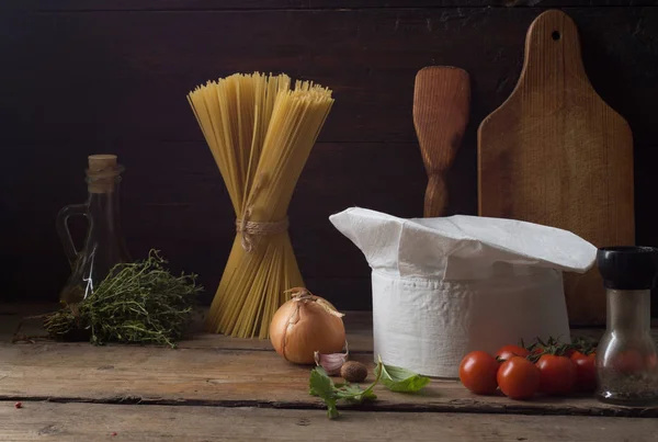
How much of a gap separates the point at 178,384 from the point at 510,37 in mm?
746

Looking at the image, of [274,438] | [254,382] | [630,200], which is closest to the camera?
[274,438]

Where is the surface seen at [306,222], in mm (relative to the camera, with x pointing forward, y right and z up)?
(1581, -36, -2)

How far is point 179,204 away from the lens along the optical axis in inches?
62.7

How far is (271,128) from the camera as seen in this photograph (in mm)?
1327

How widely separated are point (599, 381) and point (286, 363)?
39 cm

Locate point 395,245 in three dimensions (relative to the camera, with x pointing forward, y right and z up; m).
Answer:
(1.15, 0.08, -0.03)

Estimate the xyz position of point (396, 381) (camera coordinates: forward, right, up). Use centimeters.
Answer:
(111, 8, -18)

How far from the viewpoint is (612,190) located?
4.71ft

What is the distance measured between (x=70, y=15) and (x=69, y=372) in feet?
2.05

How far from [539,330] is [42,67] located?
0.91m

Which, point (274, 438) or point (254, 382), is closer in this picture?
point (274, 438)

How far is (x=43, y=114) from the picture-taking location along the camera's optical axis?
5.21ft

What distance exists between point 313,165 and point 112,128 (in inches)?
13.0

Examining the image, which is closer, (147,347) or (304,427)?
(304,427)

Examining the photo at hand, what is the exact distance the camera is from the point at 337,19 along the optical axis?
1524mm

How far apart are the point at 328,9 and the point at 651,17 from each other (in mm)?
494

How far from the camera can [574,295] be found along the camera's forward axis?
1.46 meters

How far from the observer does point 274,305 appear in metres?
1.38

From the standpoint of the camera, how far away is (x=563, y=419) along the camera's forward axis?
104 cm

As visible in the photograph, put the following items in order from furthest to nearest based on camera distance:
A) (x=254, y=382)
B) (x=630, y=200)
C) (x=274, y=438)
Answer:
(x=630, y=200) → (x=254, y=382) → (x=274, y=438)

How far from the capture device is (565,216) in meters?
1.44

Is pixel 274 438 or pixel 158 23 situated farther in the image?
pixel 158 23
